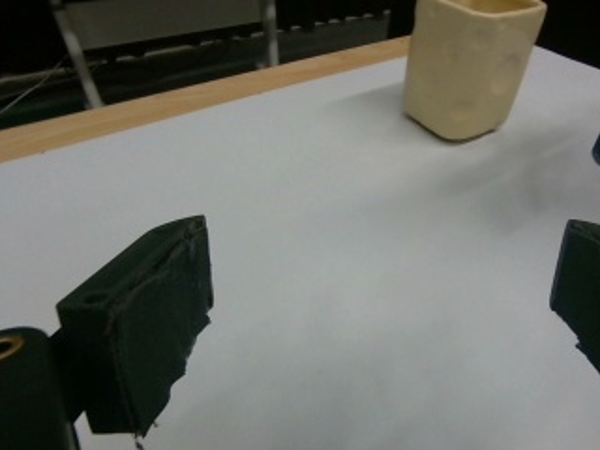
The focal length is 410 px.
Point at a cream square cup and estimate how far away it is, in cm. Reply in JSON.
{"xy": [473, 36], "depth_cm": 30.3}
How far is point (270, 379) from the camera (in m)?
0.20
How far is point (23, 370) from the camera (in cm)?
5.4
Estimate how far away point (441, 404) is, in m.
0.20
